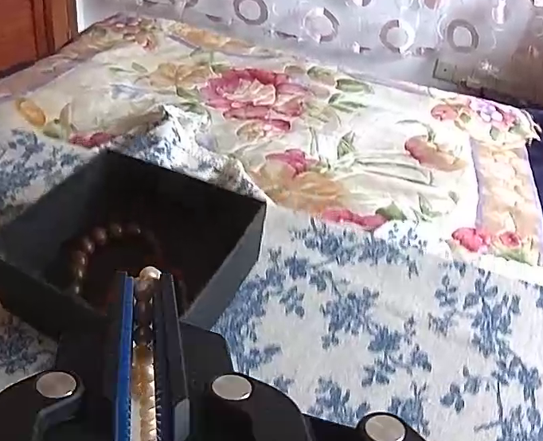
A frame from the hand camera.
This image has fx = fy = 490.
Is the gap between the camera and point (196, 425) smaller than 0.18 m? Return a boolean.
true

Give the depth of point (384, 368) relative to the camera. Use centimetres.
29

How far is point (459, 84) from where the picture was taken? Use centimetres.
199

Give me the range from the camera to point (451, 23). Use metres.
1.86

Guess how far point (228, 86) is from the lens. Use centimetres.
123

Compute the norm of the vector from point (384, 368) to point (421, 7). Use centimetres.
192

